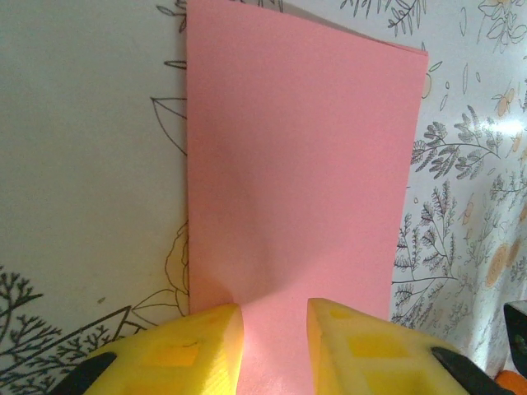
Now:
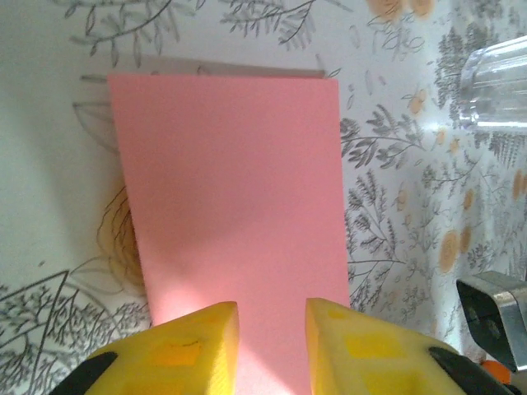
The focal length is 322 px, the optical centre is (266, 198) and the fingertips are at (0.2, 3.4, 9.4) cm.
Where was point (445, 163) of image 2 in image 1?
[514, 172]
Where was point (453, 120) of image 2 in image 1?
out of view
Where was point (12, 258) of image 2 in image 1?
[68, 296]
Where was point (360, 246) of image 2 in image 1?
[422, 263]
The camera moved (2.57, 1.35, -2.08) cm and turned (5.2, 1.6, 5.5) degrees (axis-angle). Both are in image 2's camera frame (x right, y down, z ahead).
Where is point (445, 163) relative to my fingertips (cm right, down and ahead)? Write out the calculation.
Same point in image 1: (514, 172)
Lens distortion: small
Without the rotation = (514, 172) rotated by (-5.2, -1.6, -5.5) degrees = (496, 179)
Shift in x = 496 - 445 = 51 px
Pixels from centre = 496 - 266 = 230 px
Depth = (focal length × move right - pixels from centre × move ahead) / shift = (322 × 2.57 - 230 × (-2.08)) / 51 = (827.54 - (-478.4)) / 51 = 1305.94 / 51 = 25.6 cm
Right of the camera ≈ 14.4 cm
Down from the camera ≈ -2.8 cm
From the fingertips = (right, down, depth) - fingertips = (14.4, -2.8, 25.6) - (0.2, 3.4, 9.4) = (14.2, -6.2, 16.2) cm
Would closing now pinch that exact spot? no
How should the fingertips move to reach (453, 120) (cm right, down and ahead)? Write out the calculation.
Same point in image 1: out of view, so can't triangulate
Depth ≈ 25.1 cm
Right of the camera ≈ 14.8 cm
Down from the camera ≈ -6.1 cm
From the fingertips = (right, down, depth) - fingertips = (14.8, -6.1, 25.1) - (0.2, 3.4, 9.4) = (14.6, -9.5, 15.7) cm
Would closing now pinch that exact spot? no
